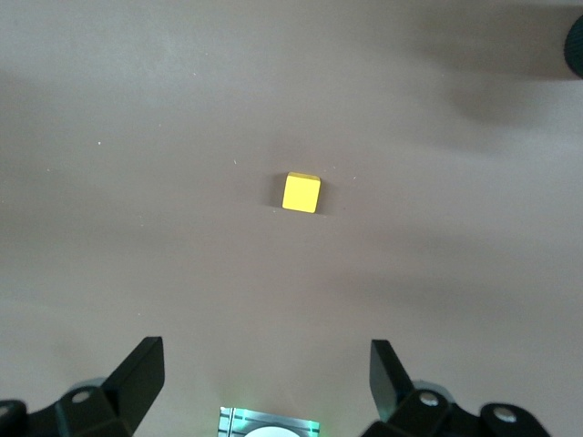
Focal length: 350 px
<question>Which way must you shift to be aligned with the yellow block at pixel (x=302, y=187): left or right?</question>
<answer>Right.</answer>
<question>In the wrist-mounted camera's frame, is an up or a down shift needed to point at the yellow block at pixel (x=302, y=187)?</question>
<answer>Up.</answer>
<question>How far is the yellow block at pixel (x=302, y=187) in front of your fingers, counting only the direction they point? No need to be exact.</question>
<answer>About 359 millimeters.</answer>
